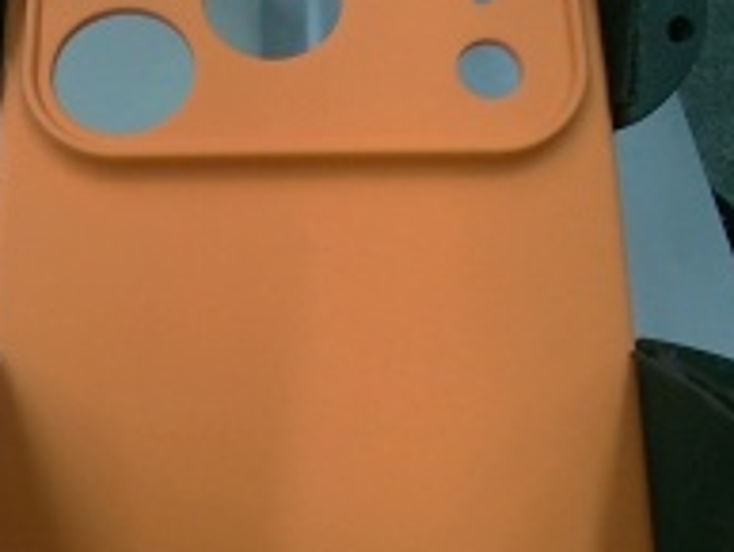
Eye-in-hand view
Query: Between the point at [9, 70] and the point at [367, 249], what's the distance? Report lengths in inches.
Result: 1.8 inches
Query: What is the distance between the camera and the point at [579, 333]? Report lengths in inches.
Result: 3.5 inches
Query: Give me the range from the camera to the point at [367, 249]. Report lengths in inches.
Result: 3.5 inches
Query: Given 2 inches, is the point at [522, 363] nearer the camera than that? Write 1 for yes and 0 for no.
Result: 0
Query: What's the range from the camera to the point at [595, 454]? Report lengths in inches.
Result: 3.4 inches
Query: From the camera, how far is the point at [112, 268]? Report lengths in inches.
Result: 3.3 inches
Query: Find the depth of the point at [275, 515]. Report lengths in inches.
Result: 3.1 inches
